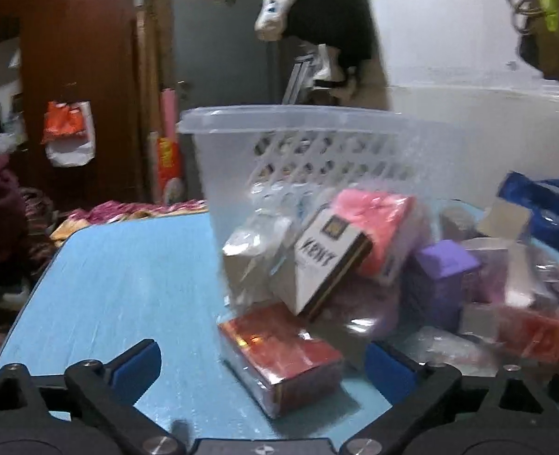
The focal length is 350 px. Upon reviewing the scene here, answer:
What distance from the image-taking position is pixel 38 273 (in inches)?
27.98

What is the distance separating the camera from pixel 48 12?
1.58 m

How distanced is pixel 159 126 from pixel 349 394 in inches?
102.51

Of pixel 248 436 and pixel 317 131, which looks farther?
pixel 317 131

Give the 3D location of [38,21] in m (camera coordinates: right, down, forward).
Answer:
(-1.565, -1.450, 1.581)

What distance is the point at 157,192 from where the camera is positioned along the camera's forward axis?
2.42 metres

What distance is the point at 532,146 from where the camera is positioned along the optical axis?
0.67 metres

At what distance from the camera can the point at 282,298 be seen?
188 mm

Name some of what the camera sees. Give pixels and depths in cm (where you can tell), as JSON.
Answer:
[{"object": "clear slotted basket", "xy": [308, 145]}, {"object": "white pack", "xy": [324, 262], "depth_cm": 18.2}, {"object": "blue desk", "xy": [132, 287], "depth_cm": 25.6}, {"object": "purple box", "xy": [439, 280], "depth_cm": 18.5}, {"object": "pink pack", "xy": [378, 224], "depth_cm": 19.0}, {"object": "red box", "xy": [283, 356], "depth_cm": 15.2}]

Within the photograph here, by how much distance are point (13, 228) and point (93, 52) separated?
5.623ft

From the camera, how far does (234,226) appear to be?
0.28m

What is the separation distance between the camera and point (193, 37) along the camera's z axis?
2.26 m

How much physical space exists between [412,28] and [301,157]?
1.10 meters

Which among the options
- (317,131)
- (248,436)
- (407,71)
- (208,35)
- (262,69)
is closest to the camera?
(248,436)

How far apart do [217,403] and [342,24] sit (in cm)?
137.7

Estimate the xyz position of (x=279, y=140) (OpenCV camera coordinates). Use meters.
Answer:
(0.001, -0.062, 0.242)

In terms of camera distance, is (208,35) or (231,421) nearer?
(231,421)

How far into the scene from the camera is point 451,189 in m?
0.32
